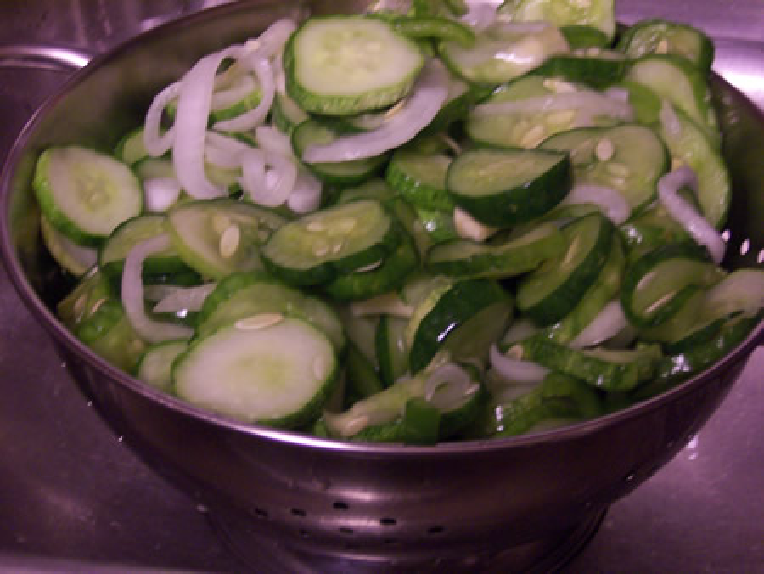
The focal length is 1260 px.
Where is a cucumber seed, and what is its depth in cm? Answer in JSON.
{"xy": [258, 321], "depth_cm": 37.6}
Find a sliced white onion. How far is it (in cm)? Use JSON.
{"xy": [197, 124], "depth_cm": 44.7}
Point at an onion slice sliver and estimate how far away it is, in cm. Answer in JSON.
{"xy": [561, 104], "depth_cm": 44.0}
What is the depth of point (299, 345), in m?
0.370
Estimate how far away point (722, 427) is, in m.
0.486
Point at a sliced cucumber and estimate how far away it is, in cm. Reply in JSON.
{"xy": [260, 371], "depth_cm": 36.6}
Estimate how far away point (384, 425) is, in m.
0.358
